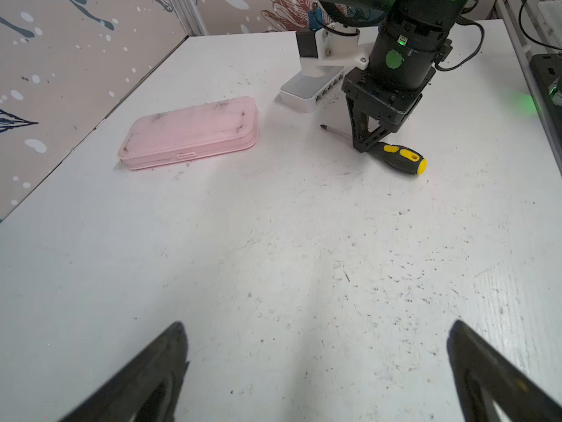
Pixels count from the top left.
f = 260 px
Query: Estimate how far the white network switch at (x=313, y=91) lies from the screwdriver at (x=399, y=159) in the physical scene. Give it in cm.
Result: Approx. 17.7cm
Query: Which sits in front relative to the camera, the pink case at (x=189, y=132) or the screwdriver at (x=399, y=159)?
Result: The screwdriver
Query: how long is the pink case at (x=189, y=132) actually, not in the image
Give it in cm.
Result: Approx. 20.5cm
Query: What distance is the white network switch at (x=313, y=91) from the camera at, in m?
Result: Approx. 0.404m
